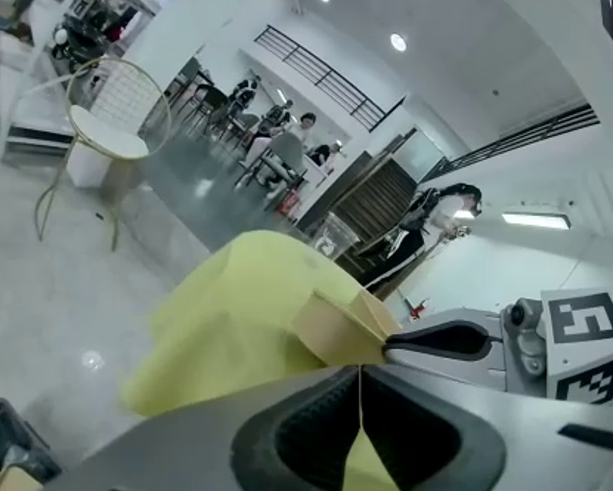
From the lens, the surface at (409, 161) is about 6.20 m away.
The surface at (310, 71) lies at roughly 5.85 m from the camera.
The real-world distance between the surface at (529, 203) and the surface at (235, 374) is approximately 3.79 m.
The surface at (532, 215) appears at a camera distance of 1.84 m.
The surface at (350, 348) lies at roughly 0.19 m from the camera.
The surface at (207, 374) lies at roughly 0.22 m from the camera.
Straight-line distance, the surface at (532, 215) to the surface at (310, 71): 6.80 m.
